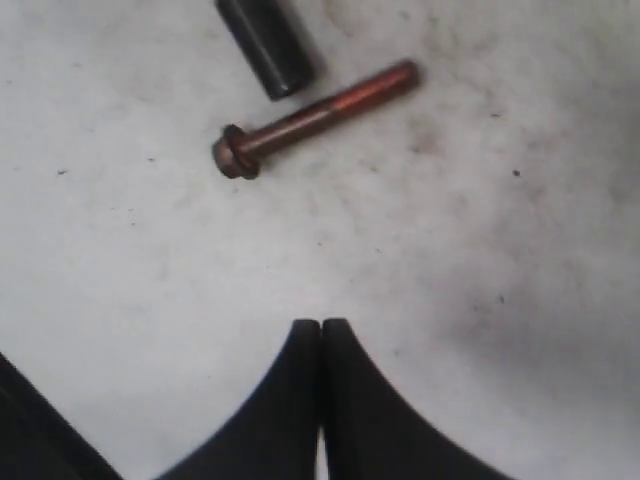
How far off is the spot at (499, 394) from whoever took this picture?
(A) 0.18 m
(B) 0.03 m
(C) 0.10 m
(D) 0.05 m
A
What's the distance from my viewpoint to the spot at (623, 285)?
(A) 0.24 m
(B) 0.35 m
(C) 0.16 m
C
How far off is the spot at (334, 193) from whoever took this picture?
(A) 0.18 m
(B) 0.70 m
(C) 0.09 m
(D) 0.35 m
A
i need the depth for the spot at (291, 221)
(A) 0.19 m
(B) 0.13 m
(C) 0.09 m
A
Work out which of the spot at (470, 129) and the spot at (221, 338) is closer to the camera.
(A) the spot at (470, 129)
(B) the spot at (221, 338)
A
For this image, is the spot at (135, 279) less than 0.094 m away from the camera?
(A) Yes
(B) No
B
